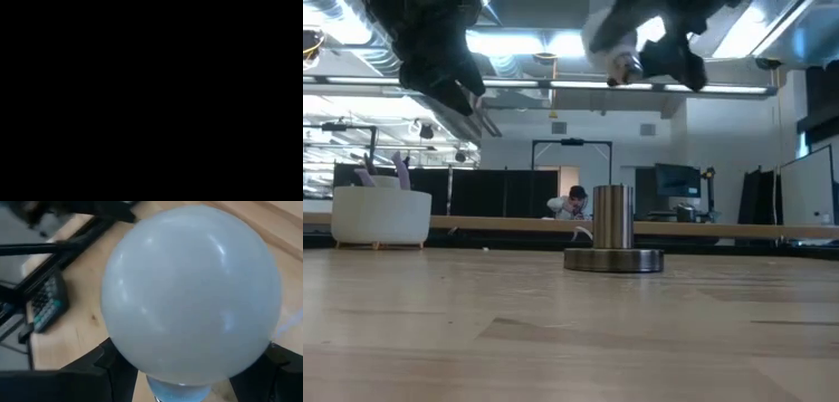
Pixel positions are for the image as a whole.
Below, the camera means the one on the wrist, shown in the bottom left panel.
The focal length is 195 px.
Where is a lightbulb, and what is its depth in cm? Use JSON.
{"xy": [191, 286], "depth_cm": 5.2}
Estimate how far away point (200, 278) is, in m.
0.052
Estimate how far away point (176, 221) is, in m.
0.061
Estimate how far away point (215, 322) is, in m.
0.051
